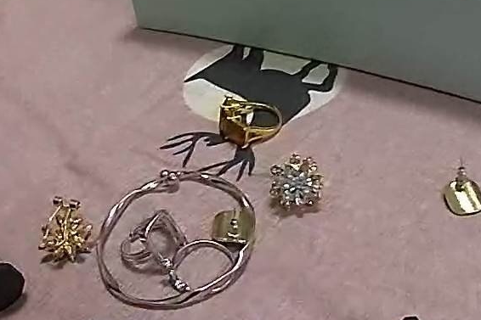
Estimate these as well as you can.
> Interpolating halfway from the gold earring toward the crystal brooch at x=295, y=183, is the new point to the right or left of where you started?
left
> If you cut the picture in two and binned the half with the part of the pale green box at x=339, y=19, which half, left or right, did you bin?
right
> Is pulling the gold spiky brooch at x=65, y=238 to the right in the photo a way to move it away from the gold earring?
no
